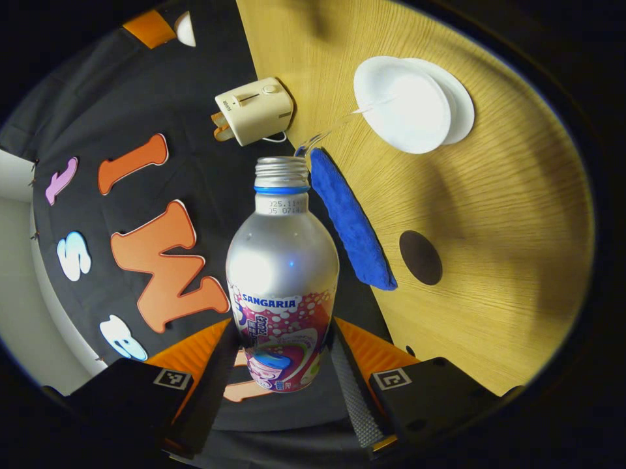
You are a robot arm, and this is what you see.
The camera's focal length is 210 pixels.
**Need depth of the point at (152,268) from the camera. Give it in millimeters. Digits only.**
496

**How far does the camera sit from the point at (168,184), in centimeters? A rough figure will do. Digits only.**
51

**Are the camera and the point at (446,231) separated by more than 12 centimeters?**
Yes

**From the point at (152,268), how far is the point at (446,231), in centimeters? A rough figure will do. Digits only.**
73

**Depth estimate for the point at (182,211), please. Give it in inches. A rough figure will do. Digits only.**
21

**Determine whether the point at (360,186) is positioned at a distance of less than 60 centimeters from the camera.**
Yes

